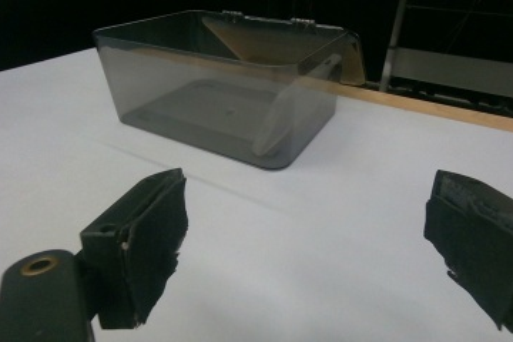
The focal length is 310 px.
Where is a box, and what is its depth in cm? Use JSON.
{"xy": [221, 77], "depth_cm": 25.9}
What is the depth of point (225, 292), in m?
0.188
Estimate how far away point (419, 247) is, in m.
0.219
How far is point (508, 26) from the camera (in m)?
1.382
